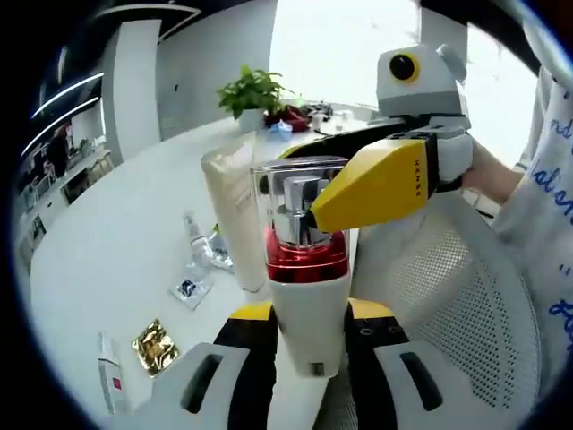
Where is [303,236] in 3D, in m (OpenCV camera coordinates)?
(0.000, 0.006, 0.073)

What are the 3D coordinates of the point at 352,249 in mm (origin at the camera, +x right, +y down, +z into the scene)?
(76, 46, 299)

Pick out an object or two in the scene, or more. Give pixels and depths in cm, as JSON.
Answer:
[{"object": "smooth white bottle", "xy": [309, 314], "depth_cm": 8.2}]

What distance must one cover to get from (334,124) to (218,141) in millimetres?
811

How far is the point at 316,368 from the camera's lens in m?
0.096

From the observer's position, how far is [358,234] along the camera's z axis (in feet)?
1.084

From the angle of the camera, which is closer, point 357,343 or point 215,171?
point 357,343

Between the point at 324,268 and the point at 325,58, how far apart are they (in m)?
2.344

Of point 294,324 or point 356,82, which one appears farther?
point 356,82

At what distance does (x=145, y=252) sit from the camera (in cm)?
25.0

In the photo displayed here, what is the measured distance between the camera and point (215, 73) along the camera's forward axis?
1.750 metres

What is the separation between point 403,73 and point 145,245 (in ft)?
1.436

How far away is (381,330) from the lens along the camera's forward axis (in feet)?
0.233

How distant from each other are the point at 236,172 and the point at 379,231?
247 mm

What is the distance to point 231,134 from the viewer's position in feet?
2.807

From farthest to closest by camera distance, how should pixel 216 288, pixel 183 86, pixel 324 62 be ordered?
1. pixel 183 86
2. pixel 324 62
3. pixel 216 288

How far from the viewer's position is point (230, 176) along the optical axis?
11.5cm

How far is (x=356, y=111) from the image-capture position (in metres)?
1.810
